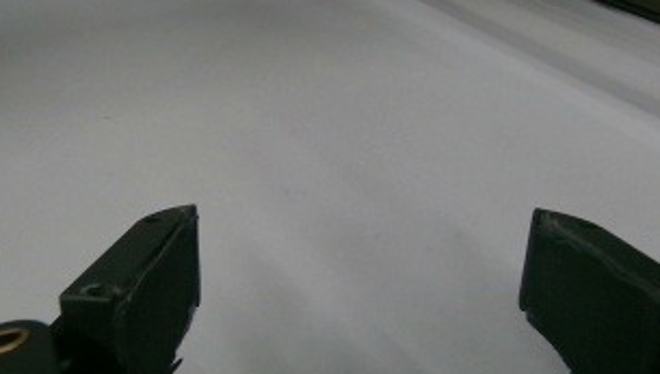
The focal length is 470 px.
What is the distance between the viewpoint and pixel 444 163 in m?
0.18

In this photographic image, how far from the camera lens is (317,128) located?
0.20 metres

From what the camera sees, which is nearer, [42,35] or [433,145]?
[433,145]

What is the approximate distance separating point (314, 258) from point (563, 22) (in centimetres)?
18.5

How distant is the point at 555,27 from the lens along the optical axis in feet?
0.79

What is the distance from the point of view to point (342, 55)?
0.23 metres

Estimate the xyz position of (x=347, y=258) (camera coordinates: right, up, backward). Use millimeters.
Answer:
(6, -24, -155)

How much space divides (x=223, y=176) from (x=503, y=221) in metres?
0.10

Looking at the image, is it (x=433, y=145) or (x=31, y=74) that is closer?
(x=433, y=145)

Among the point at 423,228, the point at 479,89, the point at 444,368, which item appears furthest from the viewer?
the point at 479,89

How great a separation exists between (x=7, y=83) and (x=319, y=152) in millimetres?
160

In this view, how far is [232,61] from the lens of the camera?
0.23m

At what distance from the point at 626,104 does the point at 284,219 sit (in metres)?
0.15

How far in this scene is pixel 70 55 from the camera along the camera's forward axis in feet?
0.78

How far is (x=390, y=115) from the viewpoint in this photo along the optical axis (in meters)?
0.20

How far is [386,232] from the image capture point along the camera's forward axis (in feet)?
0.53

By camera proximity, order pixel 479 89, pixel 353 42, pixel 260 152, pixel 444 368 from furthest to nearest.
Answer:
pixel 353 42
pixel 479 89
pixel 260 152
pixel 444 368

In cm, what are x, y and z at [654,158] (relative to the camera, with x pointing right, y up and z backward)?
(12.2, 1.1, -18.1)

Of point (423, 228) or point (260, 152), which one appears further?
point (260, 152)

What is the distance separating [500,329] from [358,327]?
0.04m

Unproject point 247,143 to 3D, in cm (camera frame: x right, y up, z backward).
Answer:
(-3.4, 1.8, -19.1)

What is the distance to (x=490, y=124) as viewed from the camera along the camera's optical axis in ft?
0.64

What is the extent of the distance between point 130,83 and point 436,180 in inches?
5.82
